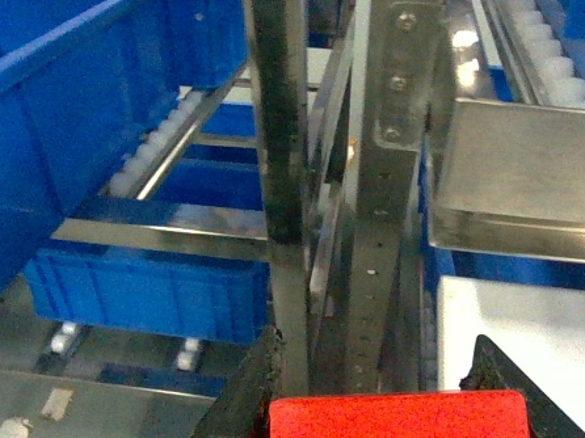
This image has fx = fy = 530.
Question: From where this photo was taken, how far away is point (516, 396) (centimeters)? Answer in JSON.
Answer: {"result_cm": 7.0}

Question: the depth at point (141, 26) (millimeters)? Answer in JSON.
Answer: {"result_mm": 630}

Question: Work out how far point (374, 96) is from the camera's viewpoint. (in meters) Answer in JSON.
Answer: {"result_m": 0.417}

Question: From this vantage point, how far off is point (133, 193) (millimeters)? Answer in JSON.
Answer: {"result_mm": 606}

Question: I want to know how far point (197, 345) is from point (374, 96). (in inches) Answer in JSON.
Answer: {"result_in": 24.9}

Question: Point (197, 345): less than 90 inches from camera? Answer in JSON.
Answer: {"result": true}

